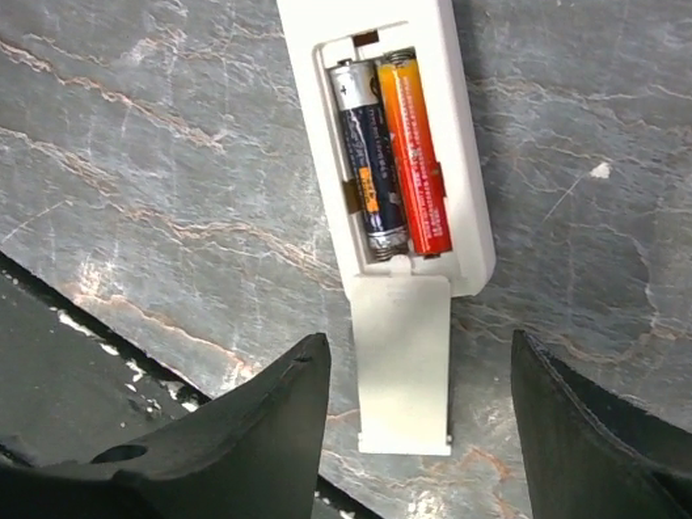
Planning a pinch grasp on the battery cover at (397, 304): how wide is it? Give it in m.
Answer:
0.024 metres.
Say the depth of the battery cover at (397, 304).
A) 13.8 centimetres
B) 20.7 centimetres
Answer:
A
